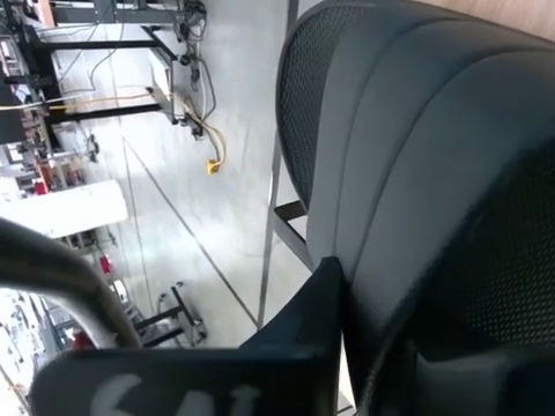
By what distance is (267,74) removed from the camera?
2.002 metres

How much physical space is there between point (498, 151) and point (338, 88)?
5.5cm

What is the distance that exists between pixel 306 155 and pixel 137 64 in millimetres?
3527

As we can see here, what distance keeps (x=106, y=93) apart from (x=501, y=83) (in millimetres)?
3768

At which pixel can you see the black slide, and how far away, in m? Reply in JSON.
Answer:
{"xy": [501, 173], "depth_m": 0.062}

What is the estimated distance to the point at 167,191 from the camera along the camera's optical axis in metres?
4.201

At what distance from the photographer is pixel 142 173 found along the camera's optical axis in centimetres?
479.2

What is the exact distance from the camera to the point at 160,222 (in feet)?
15.793

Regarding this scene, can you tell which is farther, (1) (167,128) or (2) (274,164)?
(1) (167,128)

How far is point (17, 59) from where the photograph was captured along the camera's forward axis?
7.952 feet

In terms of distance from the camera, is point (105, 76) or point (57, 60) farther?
point (105, 76)

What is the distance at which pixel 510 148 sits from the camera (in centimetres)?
6.2

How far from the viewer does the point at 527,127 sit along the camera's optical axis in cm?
6.2

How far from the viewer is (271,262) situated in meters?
2.637

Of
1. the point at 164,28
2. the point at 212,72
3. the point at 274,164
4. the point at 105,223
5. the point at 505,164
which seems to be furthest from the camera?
the point at 105,223

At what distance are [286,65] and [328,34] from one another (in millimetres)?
20

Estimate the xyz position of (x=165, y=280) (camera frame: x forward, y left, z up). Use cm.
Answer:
(531.3, 151.3, -99.5)

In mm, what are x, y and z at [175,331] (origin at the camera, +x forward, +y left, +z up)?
(4961, 1302, -1590)
